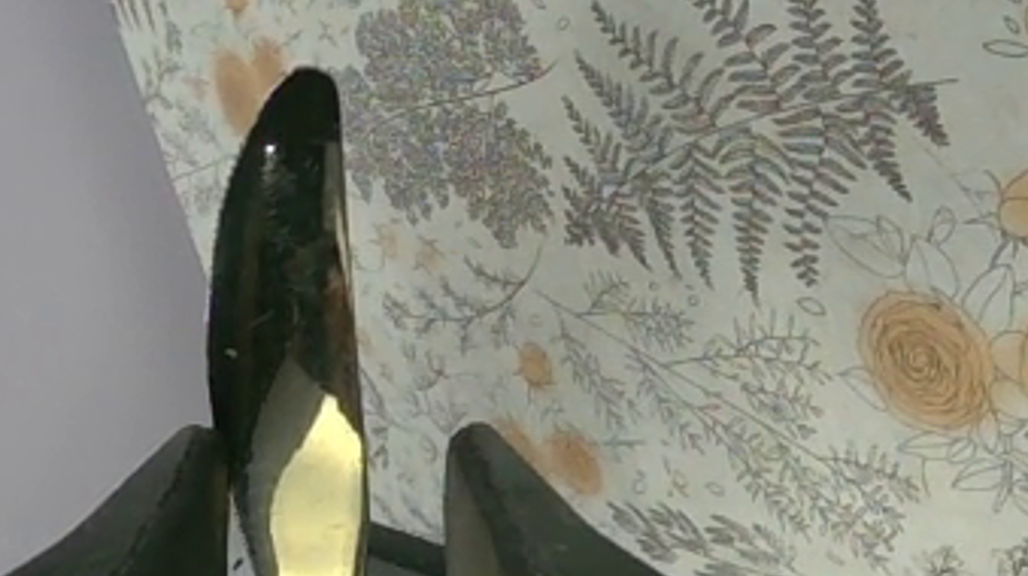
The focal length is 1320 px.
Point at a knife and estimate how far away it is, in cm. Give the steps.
Position in the image: (280, 322)
Endpoints: (213, 411), (358, 400)
Apparent span = √((358 - 213)² + (411 - 400)²) = 145 px
Real span ≈ 1.6 cm
Distance from the camera = focal length × real span / apparent span = 1320 × 1.6 / 145 = 14.6 cm
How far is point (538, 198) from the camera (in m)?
0.454
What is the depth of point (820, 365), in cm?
37.1
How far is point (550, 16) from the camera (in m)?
0.412
